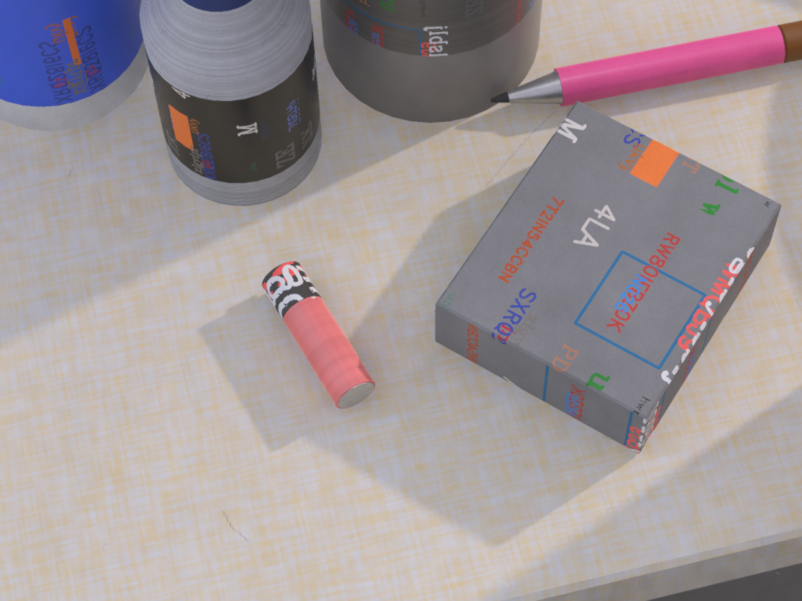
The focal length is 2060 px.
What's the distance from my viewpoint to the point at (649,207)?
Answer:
65.4 cm.
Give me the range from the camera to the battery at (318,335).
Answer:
65.0 cm.
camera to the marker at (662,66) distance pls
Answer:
69.7 cm.
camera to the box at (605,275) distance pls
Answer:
64.3 cm.
